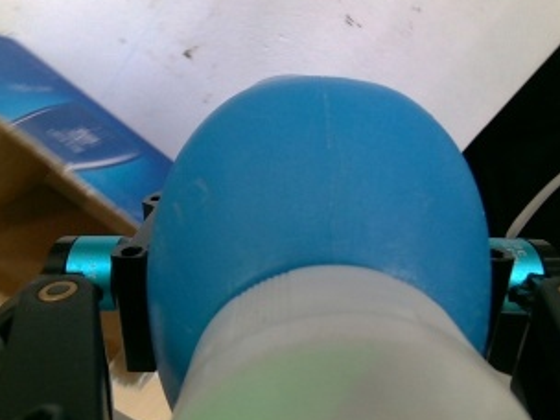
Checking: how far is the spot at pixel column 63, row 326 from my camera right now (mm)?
approximately 69 mm
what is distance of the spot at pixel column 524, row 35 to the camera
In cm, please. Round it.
approximately 37 cm
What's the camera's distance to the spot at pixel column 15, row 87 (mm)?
approximately 250 mm
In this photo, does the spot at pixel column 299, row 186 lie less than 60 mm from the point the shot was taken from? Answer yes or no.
no
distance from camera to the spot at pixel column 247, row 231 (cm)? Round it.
approximately 8 cm
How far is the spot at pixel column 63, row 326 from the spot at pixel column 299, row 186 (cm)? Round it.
approximately 5 cm
